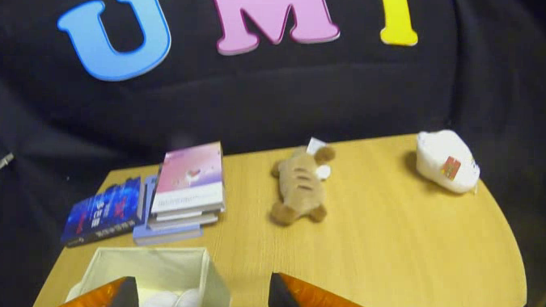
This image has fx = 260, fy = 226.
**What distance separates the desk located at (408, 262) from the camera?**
about 42.3 cm

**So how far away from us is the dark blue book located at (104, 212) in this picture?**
about 56.3 cm

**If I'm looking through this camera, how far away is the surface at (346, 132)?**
about 87.7 cm

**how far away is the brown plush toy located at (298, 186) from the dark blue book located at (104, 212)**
about 49.2 cm

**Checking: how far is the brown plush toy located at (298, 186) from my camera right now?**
about 58.1 cm

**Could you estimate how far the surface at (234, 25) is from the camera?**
about 64.3 cm

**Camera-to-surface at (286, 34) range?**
about 67.6 cm

